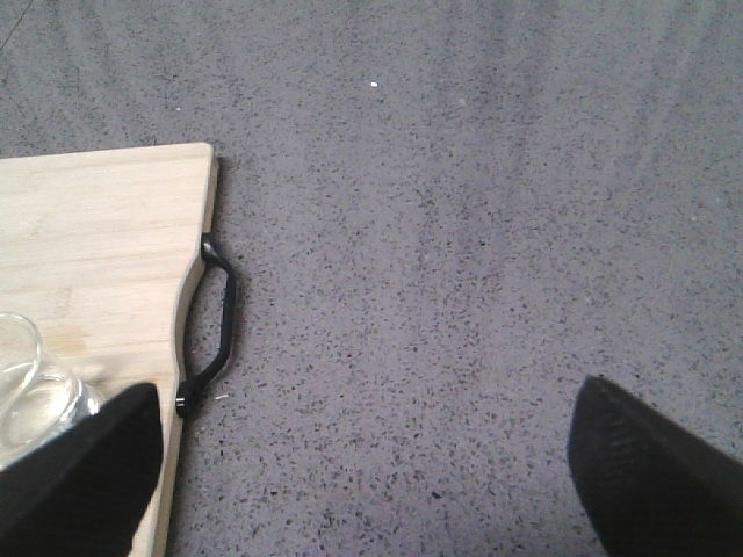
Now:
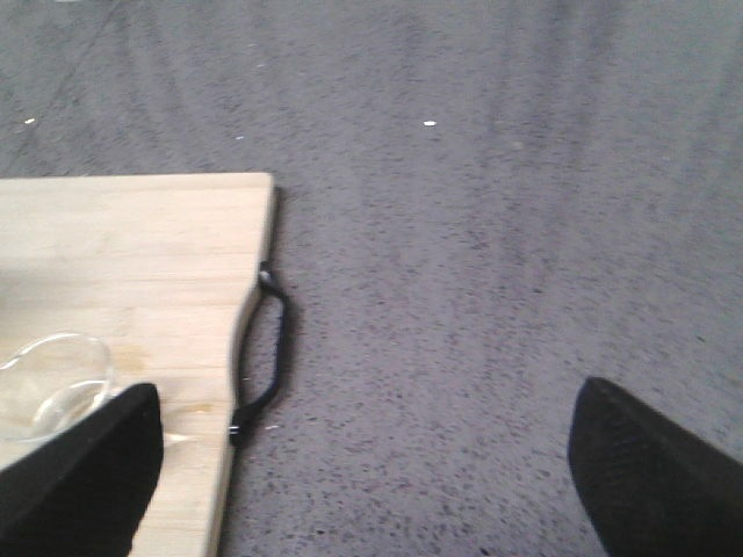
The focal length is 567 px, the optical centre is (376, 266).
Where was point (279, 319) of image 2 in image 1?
[225, 290]
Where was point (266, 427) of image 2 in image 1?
[215, 397]
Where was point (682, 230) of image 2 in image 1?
[623, 175]
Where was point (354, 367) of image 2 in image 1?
[303, 331]
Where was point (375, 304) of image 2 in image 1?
[323, 268]
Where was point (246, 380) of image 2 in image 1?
[193, 352]
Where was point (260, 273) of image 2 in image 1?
[203, 244]
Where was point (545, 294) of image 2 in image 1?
[491, 246]
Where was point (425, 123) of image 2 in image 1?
[369, 84]
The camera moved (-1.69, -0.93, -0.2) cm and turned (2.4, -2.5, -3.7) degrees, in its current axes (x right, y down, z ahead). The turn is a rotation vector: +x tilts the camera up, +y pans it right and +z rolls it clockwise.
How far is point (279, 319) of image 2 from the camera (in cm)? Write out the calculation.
In image 1: (225, 290)
Lens distortion: small
Without the rotation = (225, 290) rotated by (-2.4, 2.5, 3.7) degrees = (249, 305)
Parallax in x = 249 - 279 = -30 px
Pixels from centre = 249 - 376 = -127 px
Depth = (focal length * move right - pixels from centre * move ahead) / parallax = (567 * (-1.69) - (-127) * (-0.2)) / (-30) = (-958.23 - 25.4) / (-30) = -983.63 / (-30) = 32.8 cm
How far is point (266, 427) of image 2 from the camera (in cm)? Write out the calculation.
In image 1: (215, 397)
Lens distortion: small
Without the rotation = (215, 397) rotated by (-2.4, 2.5, 3.7) degrees = (231, 411)
Parallax in x = 231 - 266 = -35 px
Pixels from centre = 231 - 376 = -145 px
Depth = (focal length * move right - pixels from centre * move ahead) / parallax = (567 * (-1.69) - (-145) * (-0.2)) / (-35) = (-958.23 - 29) / (-35) = -987.23 / (-35) = 28.2 cm
